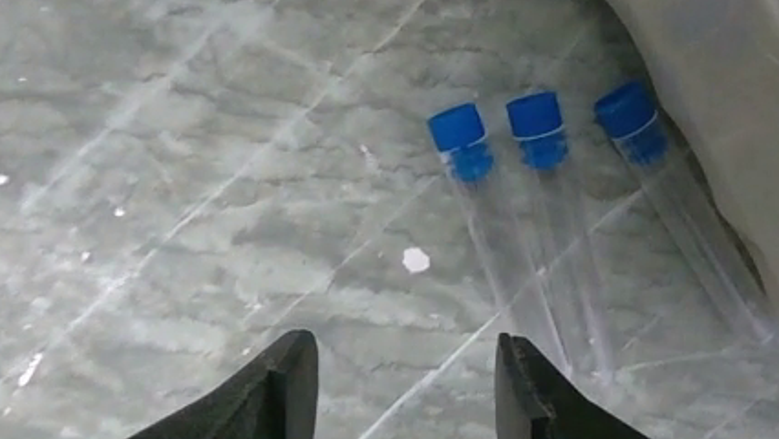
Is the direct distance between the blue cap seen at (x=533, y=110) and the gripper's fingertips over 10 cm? no
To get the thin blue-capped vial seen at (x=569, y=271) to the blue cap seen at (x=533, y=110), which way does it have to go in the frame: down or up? up
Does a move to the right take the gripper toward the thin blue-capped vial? yes
